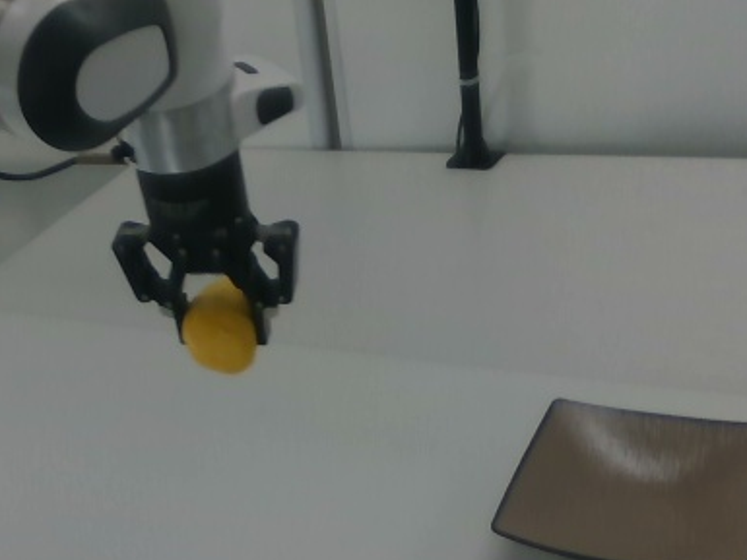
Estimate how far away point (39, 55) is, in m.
0.655
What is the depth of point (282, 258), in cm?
85.4
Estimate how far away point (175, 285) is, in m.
0.888
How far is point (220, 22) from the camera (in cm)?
74.3
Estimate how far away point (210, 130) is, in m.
0.770
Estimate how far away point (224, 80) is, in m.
0.762
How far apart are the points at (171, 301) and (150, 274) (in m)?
0.030
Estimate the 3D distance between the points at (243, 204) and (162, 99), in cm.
11.5
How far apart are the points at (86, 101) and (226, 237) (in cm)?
20.4
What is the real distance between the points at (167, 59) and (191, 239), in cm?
18.1
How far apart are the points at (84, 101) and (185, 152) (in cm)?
11.6
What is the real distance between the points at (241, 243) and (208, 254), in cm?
2.5
